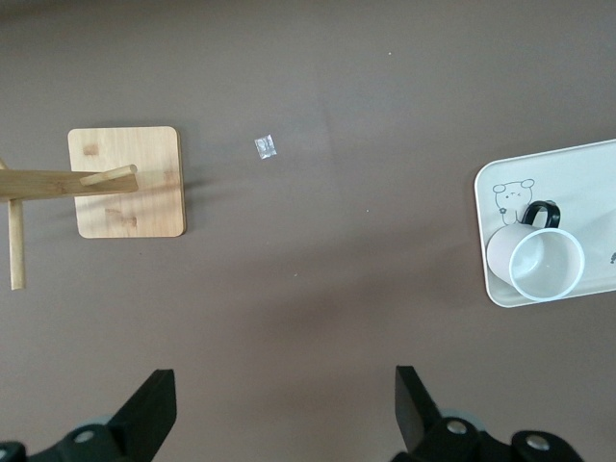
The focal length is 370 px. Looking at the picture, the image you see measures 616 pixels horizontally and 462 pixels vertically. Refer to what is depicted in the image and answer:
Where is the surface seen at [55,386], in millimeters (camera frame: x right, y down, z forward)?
(-416, 246, 601)

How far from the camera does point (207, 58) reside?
1.709 feet

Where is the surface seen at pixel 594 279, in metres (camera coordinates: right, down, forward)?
(0.424, 0.066, 0.553)

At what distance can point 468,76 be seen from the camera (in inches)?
20.32

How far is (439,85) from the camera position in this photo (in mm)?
519

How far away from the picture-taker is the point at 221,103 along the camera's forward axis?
1.738 ft

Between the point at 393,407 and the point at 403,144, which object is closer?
the point at 403,144

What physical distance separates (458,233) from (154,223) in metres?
0.449

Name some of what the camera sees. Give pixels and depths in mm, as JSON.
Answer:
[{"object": "small rabbit drawing", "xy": [513, 198], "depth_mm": 538}]

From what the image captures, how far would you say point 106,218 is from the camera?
1.800 feet

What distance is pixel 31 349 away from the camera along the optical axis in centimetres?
59.3

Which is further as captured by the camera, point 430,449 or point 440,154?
point 440,154

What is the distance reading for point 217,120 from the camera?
21.01 inches

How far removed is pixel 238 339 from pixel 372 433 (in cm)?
26.6

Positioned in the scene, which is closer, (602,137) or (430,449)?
(430,449)

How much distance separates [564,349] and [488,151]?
33.0 centimetres

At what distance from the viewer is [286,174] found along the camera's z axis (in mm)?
543

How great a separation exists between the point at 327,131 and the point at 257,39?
0.521ft
